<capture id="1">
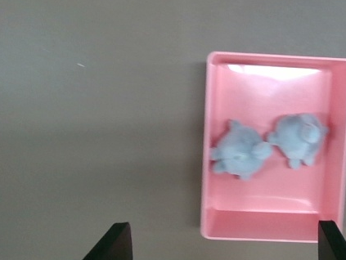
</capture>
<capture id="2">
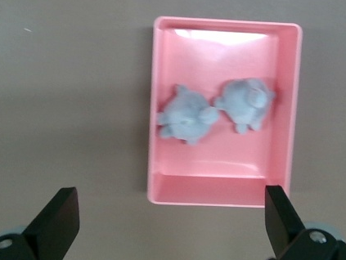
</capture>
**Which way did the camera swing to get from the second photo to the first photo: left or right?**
left

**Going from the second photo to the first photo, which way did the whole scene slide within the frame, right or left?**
right

